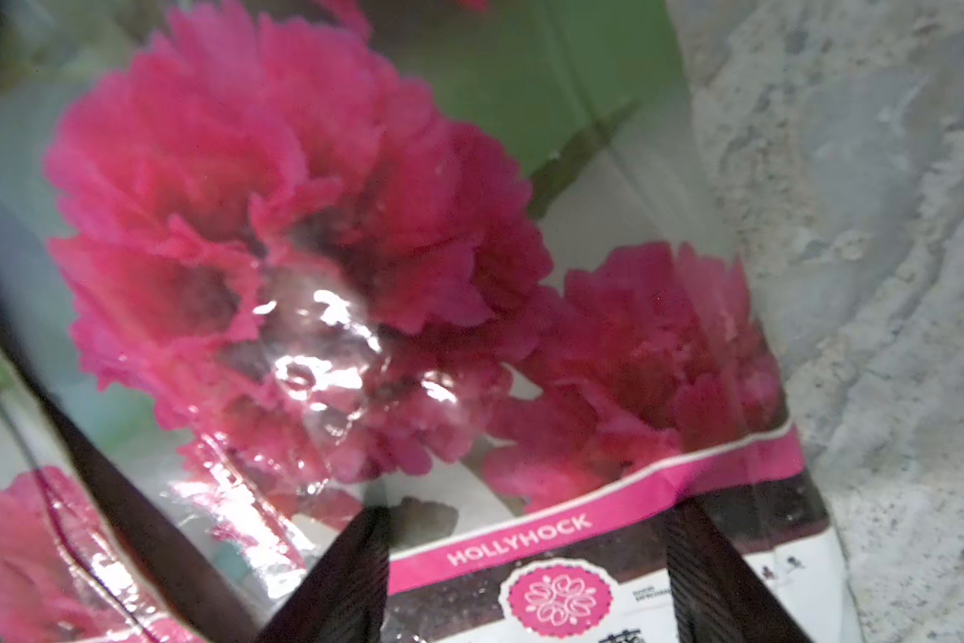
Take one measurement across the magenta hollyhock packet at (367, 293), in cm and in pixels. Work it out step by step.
True size ~ 11.6 cm
Opposite edges: (46, 395), (707, 186)
Apparent size = sqrt((707 - 46)**2 + (395 - 186)**2) = 693 px
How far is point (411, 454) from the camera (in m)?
0.088
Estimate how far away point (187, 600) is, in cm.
10.5
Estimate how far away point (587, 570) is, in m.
0.098
